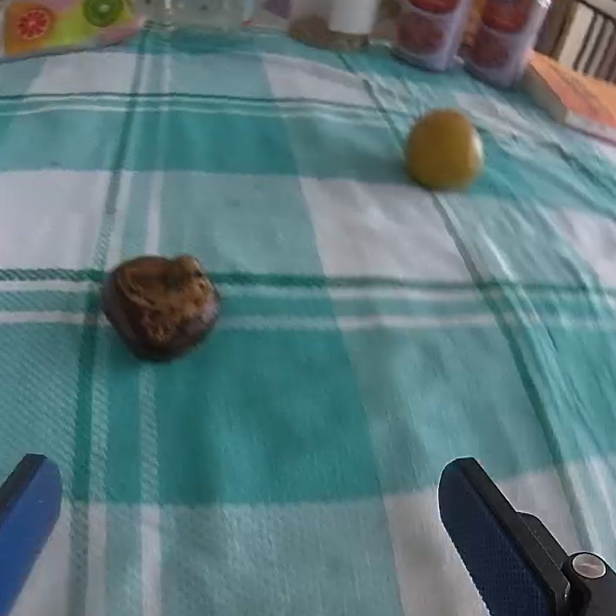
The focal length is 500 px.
Question: To set a cup down as far from the yellow fruit at (442, 155) as possible, which side of the image should it go on, left or right?
Answer: Left.

Question: Sweeping your eyes across the image from right to left, which do you reach first, the book or the yellow fruit at (442, 155)?
Answer: The book.

Question: If you slide a card upward over the picture from the bottom, which of the dark brown wrinkled fruit at (162, 303) or the book disappears sooner?
Answer: The dark brown wrinkled fruit.

Question: Swiping on a touchscreen showing this image from the book straight over to the dark brown wrinkled fruit at (162, 303), would the swipe go left or right?
Answer: Left.

Question: If the image is revealed gradually from the bottom up, which of the book or the dark brown wrinkled fruit at (162, 303) appears last?
Answer: The book.

Question: Which wording, closer to or farther from, turns 'the dark brown wrinkled fruit at (162, 303) is ___ the lens than the book' into an incorrect statement?
Answer: Farther from.

